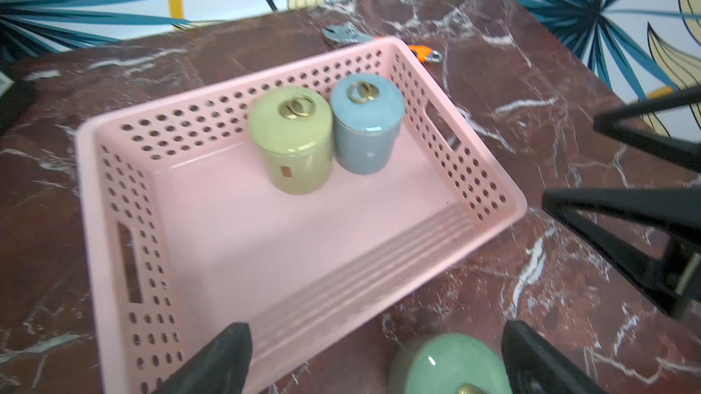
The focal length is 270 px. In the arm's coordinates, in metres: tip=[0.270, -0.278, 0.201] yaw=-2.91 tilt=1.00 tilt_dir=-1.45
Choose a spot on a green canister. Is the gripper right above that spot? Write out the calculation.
Green canister: pixel (444, 374)
Where the gripper would land: (344, 339)
Gap right in the image: about 0.063 m
Gap up in the image: about -0.020 m
Image right, in the arm's axes = (cos(yaw), sin(yaw)) = (cos(-2.91), sin(-2.91)) = (-0.973, -0.230)
Image up, in the arm's axes = (-sin(yaw), cos(yaw)) = (0.230, -0.973)
Move = gap right * image right + gap up * image up = 0.063 * (-0.973, -0.230) + (-0.020) * (0.230, -0.973) = (-0.066, 0.005) m
Goal = tip + move = (0.270, -0.278) + (-0.066, 0.005) = (0.204, -0.273) m
Distance to move = sqrt((-0.066)^2 + 0.005^2) = 0.066 m
Lined up (within 0.02 m)? 0.066 >= 0.02, so no
